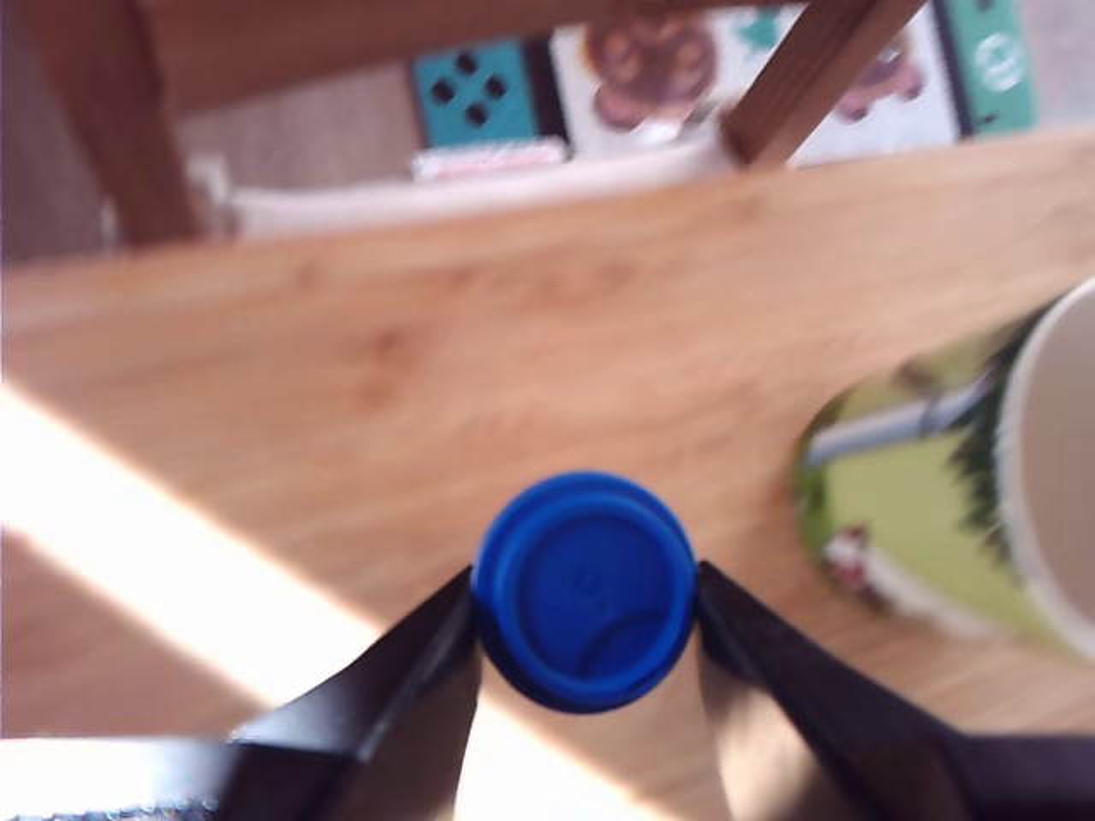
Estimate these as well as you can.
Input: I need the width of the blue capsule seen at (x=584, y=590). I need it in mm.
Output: about 33 millimetres
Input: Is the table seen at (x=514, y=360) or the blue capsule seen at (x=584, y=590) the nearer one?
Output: the blue capsule
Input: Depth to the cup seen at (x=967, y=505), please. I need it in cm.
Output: about 16.0 centimetres
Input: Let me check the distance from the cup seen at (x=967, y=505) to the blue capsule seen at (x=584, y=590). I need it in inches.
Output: about 3.7 inches
